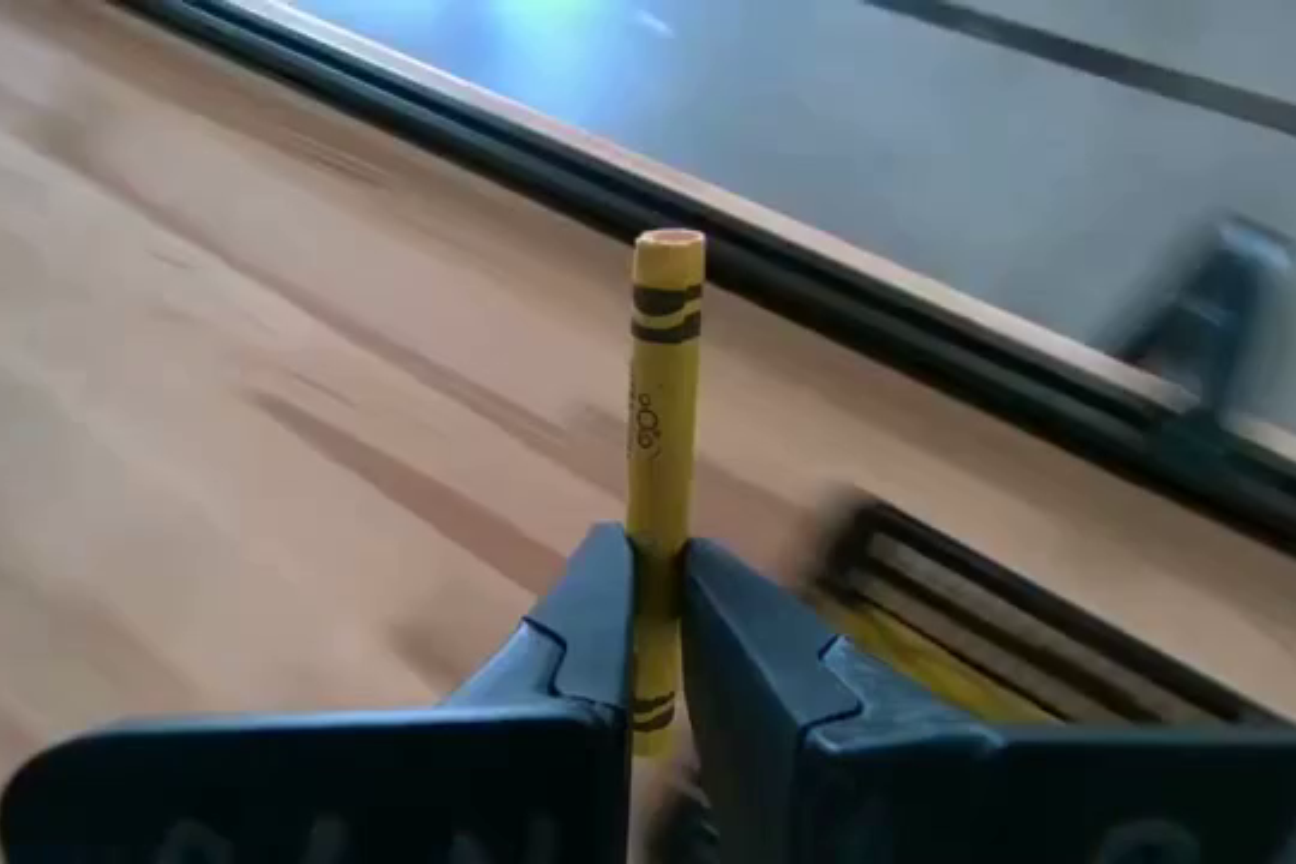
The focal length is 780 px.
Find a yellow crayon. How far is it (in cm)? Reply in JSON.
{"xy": [661, 411], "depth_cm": 9.6}
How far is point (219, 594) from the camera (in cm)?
28.0
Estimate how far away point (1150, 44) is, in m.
1.473
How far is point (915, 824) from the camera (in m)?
0.043
